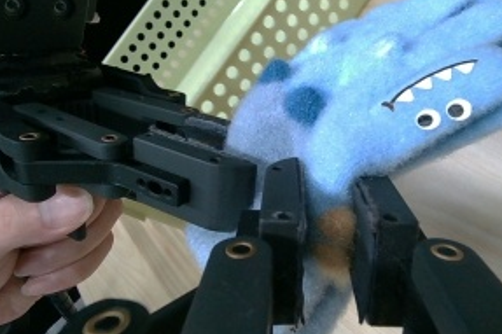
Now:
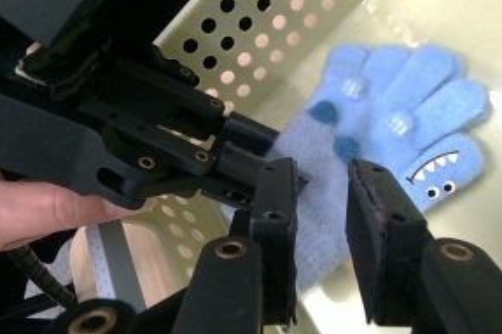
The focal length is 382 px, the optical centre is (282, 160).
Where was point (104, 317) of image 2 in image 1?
on the gripper
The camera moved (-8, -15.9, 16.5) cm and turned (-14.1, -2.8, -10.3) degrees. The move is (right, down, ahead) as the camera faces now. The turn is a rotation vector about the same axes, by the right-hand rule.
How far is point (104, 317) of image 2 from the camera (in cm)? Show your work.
Match in image 1: it moves with the camera, so can't triangulate
Depth ≈ 5.4 cm
